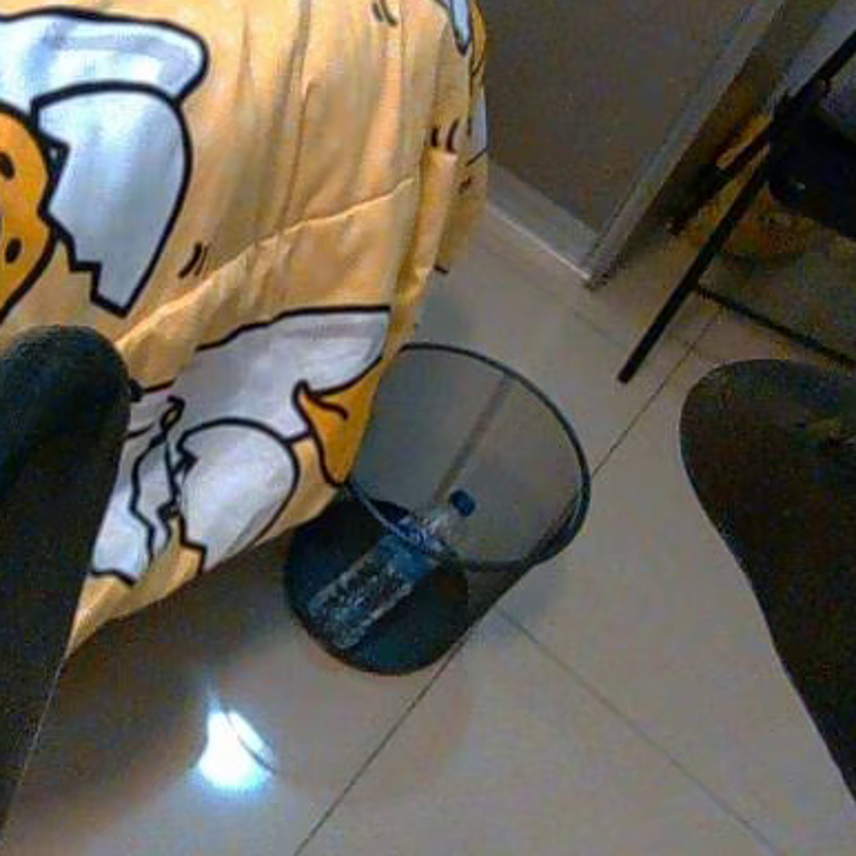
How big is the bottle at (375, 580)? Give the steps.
Real size: about 20.6 cm
Endpoints: (319, 634), (468, 494)
Size in pixels = sqrt((468 - 319)^2 + (634 - 494)^2) = 204 px
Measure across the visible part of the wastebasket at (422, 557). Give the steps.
Real size: about 32.4 cm
Endpoints: (361, 668), (524, 377)
Size in pixels = sqrt((524 - 361)^2 + (668 - 377)^2) = 334 px
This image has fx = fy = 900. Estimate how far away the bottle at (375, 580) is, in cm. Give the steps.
Depth = focal length * real size / size in pixels = 900 * 20.6 / 204 = 90.9 cm
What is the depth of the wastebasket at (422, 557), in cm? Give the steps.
Depth = focal length * real size / size in pixels = 900 * 32.4 / 334 = 87.3 cm
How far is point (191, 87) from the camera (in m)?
0.47
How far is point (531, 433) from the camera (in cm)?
86.9
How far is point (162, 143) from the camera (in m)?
0.46
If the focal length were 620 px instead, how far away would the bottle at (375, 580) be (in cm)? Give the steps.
Depth = focal length * real size / size in pixels = 620 * 20.6 / 204 = 62.6 cm
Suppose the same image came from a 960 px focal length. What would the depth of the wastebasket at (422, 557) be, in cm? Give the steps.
Depth = focal length * real size / size in pixels = 960 * 32.4 / 334 = 93.1 cm
